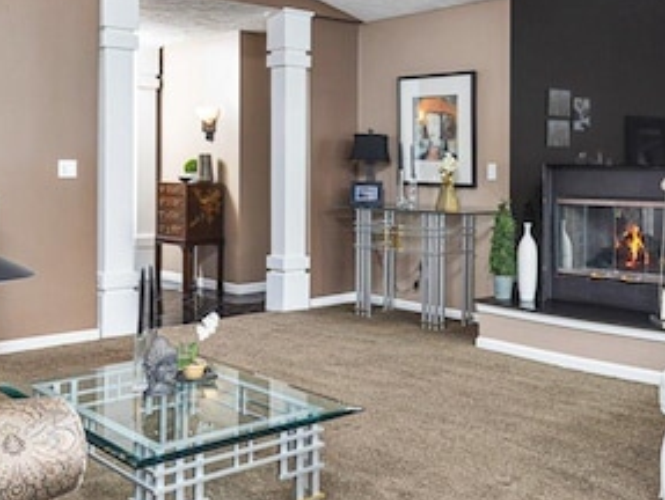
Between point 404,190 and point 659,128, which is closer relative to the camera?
point 659,128

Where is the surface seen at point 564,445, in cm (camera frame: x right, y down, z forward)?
(101, 85, 357)

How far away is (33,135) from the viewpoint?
5.84 meters

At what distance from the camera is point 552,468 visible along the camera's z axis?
3.30 meters

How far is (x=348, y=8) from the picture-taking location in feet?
23.4

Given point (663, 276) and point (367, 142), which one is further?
point (367, 142)

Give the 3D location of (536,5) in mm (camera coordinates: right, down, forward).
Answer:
(1416, -1699, 5481)

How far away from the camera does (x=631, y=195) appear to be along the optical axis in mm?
5100

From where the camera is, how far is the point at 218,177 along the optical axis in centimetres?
841

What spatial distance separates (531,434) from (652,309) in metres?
1.75

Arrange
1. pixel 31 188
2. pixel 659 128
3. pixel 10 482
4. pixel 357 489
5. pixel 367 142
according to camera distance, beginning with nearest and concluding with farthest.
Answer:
pixel 10 482 < pixel 357 489 < pixel 659 128 < pixel 31 188 < pixel 367 142

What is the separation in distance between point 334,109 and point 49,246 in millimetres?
2676

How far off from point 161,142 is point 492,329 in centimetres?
517

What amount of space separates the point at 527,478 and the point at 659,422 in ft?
3.33

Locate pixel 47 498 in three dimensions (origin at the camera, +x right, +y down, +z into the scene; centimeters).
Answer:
(-62, 55, 202)

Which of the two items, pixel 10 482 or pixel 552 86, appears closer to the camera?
pixel 10 482

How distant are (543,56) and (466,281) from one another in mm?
1972

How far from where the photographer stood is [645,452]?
3.44 m

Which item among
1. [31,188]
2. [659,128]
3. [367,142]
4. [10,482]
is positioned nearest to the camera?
[10,482]

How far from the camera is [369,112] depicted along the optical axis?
7474 millimetres

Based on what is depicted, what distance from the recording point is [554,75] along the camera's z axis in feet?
17.7

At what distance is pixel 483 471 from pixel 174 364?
4.13 ft

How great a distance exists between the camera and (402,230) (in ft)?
22.9
